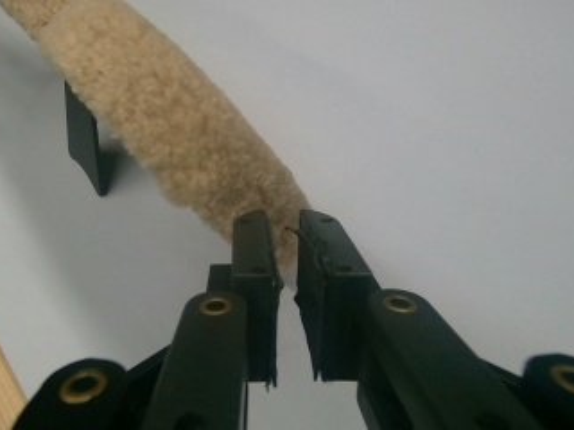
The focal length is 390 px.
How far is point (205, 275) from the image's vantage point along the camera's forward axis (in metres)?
0.199

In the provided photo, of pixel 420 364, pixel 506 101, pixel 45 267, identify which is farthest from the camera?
pixel 506 101

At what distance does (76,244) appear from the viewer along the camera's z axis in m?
0.209

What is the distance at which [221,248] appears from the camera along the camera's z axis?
20.7cm

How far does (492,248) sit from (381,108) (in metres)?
0.113

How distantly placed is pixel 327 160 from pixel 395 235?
0.062 metres

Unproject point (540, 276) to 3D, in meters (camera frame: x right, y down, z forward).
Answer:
(0.121, 0.030, 0.200)

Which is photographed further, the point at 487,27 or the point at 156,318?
the point at 487,27

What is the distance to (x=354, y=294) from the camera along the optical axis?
0.252 ft

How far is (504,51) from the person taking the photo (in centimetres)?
29.9

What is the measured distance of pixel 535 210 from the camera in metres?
0.221

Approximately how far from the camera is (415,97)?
272mm

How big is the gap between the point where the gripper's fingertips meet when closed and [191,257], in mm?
105

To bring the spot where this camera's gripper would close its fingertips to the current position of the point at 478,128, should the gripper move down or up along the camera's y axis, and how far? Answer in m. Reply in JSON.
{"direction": "up", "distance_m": 0.061}

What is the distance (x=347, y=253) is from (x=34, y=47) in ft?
1.196

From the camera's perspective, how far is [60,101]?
27.8 centimetres

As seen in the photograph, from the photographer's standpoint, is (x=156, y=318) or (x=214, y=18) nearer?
(x=156, y=318)

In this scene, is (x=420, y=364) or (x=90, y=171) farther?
(x=90, y=171)

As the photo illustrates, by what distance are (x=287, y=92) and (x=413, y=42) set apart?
0.110m

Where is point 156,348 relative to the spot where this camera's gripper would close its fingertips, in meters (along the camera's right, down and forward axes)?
(-0.059, 0.056, 0.065)

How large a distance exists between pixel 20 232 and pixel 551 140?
32.1cm

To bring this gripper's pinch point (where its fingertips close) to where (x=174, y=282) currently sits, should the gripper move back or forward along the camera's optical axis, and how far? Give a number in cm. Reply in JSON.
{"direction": "forward", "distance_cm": 8.4}

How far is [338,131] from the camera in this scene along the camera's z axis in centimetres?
25.4

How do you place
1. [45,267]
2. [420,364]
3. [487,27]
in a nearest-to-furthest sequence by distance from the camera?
1. [420,364]
2. [45,267]
3. [487,27]

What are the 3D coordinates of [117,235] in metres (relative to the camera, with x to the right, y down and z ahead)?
(-0.096, 0.012, 0.212)

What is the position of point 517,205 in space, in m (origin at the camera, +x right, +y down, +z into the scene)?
(0.124, -0.005, 0.223)

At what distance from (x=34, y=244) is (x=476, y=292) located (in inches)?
9.25
